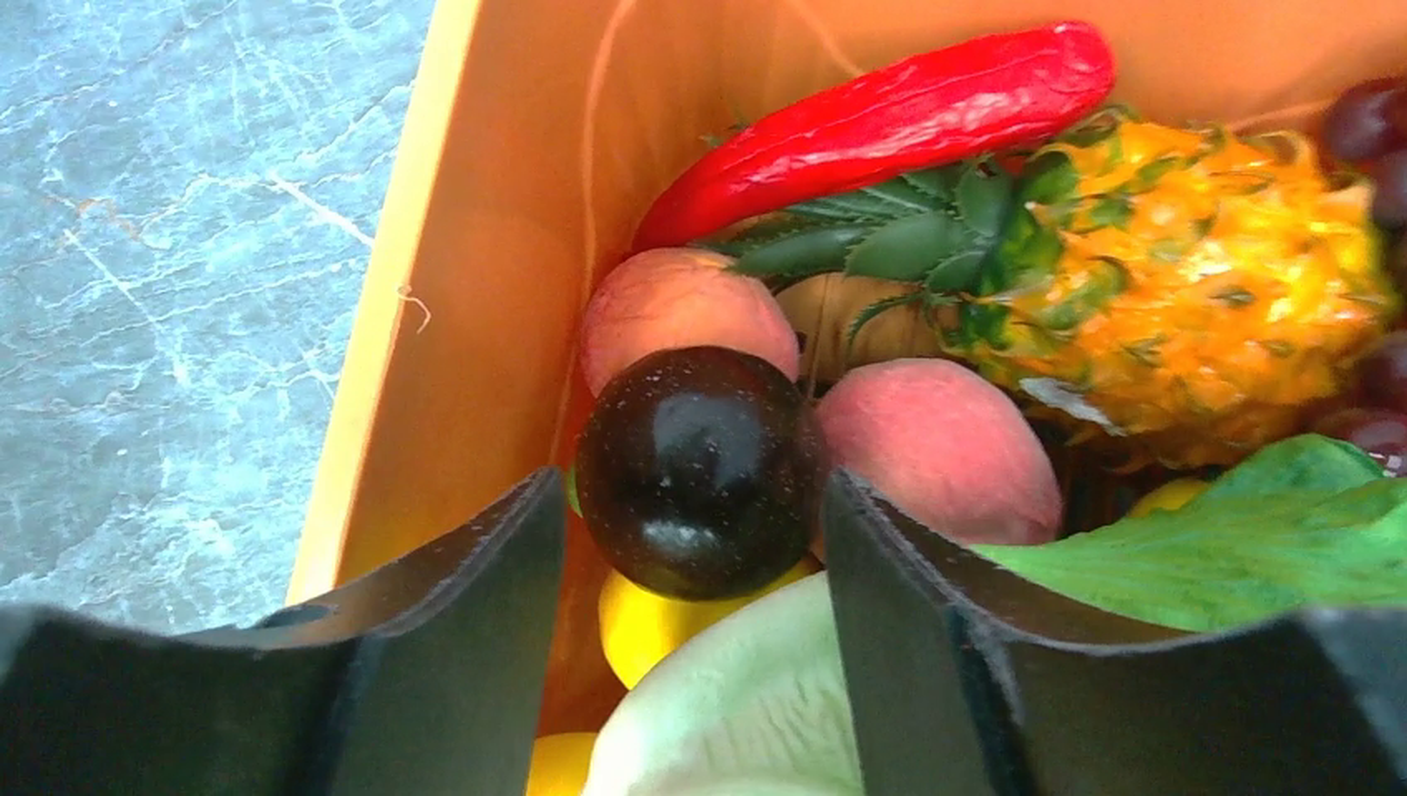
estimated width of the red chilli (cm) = 3
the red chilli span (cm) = 12
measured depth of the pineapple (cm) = 17
